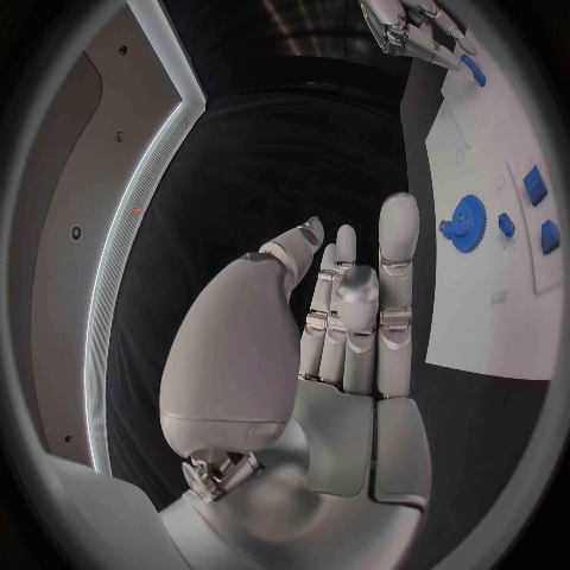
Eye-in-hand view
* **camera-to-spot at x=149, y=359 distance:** 68.5 centimetres
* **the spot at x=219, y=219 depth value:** 69.6 centimetres
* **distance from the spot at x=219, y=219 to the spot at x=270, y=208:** 26.1 centimetres
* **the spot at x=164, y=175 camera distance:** 102.5 centimetres
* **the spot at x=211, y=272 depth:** 64.8 centimetres
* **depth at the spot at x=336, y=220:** 53.6 centimetres
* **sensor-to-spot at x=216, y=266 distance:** 64.6 centimetres
